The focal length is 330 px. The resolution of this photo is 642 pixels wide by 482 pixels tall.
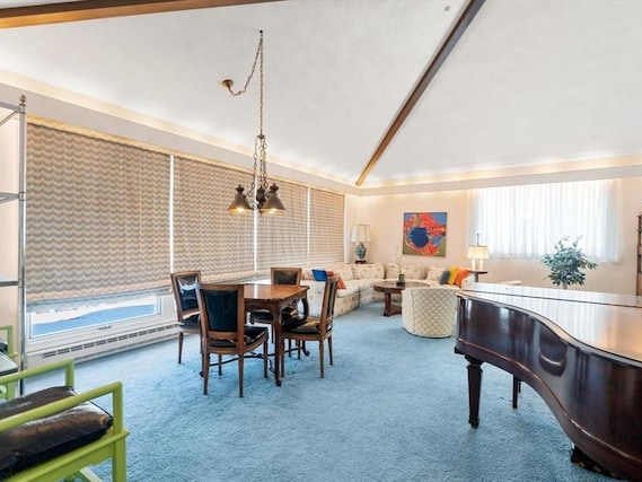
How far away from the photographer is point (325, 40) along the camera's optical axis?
346 cm

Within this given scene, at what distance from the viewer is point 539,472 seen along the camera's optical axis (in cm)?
194

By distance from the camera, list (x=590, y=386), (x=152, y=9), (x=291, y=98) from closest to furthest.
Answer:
(x=590, y=386) < (x=152, y=9) < (x=291, y=98)

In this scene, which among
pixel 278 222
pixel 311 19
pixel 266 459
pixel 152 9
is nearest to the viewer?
pixel 266 459

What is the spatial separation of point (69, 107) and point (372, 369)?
13.6 feet

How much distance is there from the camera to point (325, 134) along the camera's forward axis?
570 cm

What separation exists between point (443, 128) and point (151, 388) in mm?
5574

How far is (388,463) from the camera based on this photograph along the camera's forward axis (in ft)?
6.70

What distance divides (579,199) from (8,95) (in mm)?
8005

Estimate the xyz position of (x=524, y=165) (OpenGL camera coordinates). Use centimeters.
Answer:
(403, 150, -638)

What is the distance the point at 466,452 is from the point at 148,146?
4.55 m

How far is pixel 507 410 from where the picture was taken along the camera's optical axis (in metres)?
2.67

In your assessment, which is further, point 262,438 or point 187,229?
point 187,229

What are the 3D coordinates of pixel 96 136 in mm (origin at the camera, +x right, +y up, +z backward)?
(-2474, 1162, -3757)

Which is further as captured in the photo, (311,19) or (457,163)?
(457,163)

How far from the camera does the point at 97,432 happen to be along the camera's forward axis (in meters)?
1.53

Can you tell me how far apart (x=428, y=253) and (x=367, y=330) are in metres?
3.27

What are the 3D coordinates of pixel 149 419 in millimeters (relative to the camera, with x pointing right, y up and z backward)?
(-1303, -1360, -2578)

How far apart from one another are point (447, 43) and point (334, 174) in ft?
13.3

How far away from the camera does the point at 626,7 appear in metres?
3.12

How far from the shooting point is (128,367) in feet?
11.8

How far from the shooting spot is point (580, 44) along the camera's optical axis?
359cm
